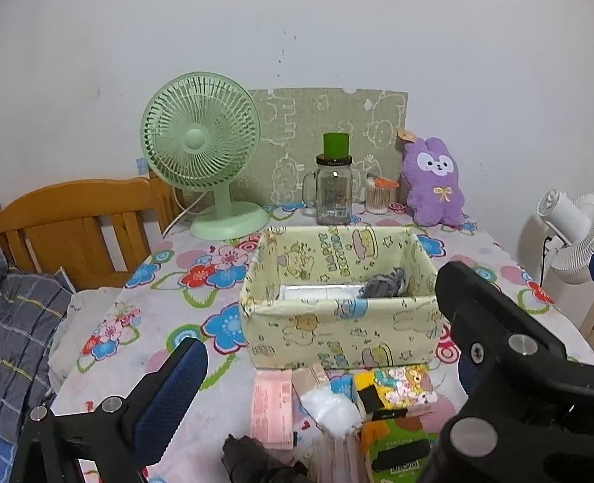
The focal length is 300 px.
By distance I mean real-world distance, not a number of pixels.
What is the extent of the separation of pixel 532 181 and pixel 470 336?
941 millimetres

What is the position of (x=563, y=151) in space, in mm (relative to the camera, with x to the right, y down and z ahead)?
(818, -298, 646)

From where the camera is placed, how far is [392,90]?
2.064 feet

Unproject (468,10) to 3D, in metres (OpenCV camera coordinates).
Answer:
(0.405, -0.592, 0.504)

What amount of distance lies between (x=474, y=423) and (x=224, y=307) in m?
0.403

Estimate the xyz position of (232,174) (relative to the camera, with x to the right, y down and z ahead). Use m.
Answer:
(-0.119, -0.122, 0.535)

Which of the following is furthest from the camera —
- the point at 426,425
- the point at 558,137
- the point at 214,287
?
the point at 558,137

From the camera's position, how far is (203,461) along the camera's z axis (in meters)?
0.212

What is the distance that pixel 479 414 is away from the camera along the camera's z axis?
3.9cm

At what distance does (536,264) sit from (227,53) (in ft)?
3.789

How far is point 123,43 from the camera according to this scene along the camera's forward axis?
0.561m

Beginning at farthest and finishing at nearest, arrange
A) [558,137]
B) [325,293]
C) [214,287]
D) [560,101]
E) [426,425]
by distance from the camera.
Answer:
[558,137], [560,101], [214,287], [325,293], [426,425]

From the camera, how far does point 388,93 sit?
24.90 inches

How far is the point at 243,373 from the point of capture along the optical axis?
30.8 cm

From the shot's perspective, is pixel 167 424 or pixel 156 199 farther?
pixel 156 199

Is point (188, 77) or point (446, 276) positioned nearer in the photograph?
point (446, 276)

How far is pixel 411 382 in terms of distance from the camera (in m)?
0.252

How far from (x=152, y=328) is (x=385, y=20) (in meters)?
0.763

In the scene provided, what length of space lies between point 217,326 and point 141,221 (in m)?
0.544

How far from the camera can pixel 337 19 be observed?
0.553 metres

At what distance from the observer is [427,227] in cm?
61.0

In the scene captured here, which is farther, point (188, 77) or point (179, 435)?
point (188, 77)

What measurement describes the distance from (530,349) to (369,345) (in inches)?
9.82
